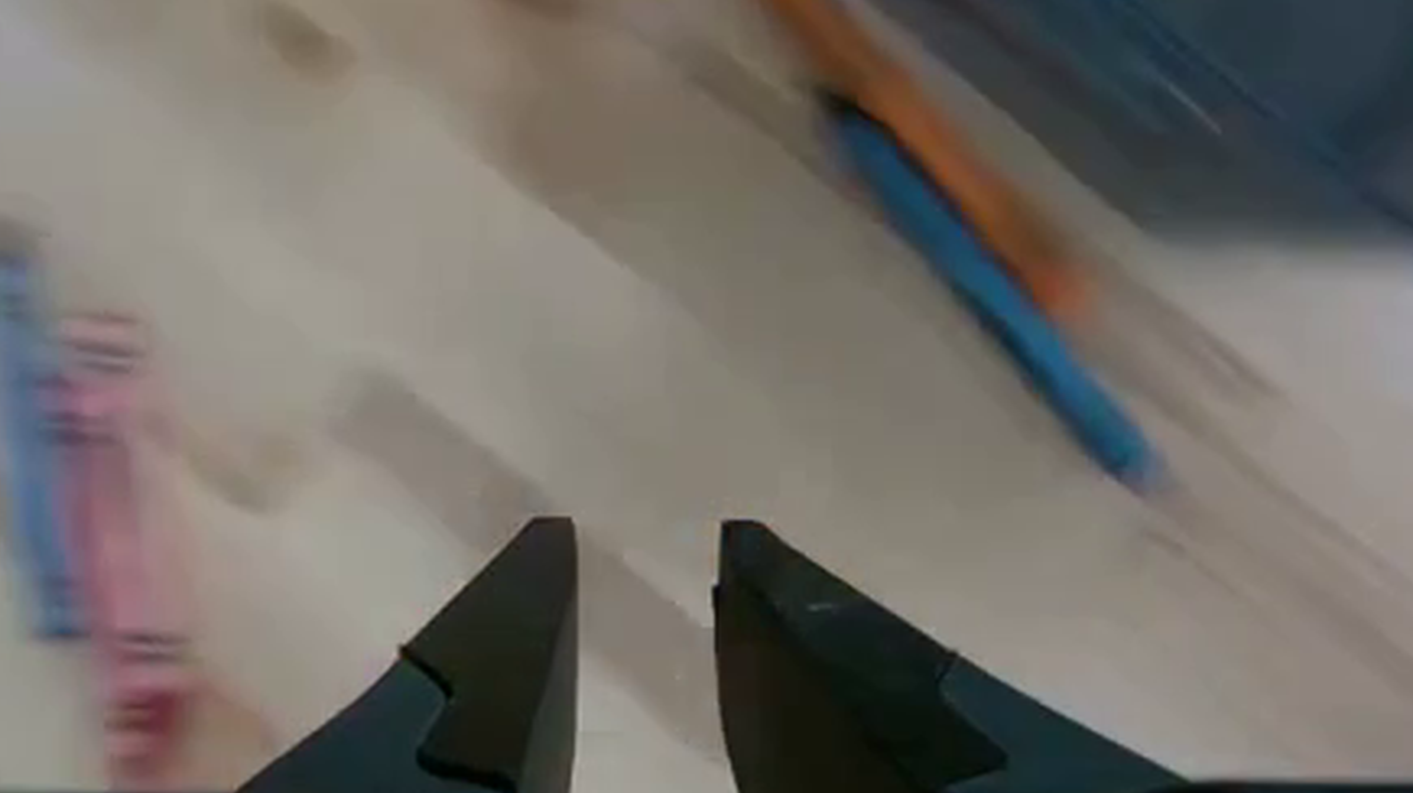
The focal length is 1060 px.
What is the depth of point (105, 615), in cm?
22.0
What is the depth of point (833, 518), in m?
0.199
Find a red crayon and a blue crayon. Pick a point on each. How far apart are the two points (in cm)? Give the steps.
Red crayon: pixel (134, 589), depth ≈ 21.9 cm
Blue crayon: pixel (21, 372), depth ≈ 22.6 cm
Offset across the image ≈ 5.3 cm
Depth offset = 22.6 − 21.9 = 0.7 cm
Total distance = √(offset across the image² + depth offset²) = √(5.3² + 0.7²) = 5.3 cm
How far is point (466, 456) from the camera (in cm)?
21.1
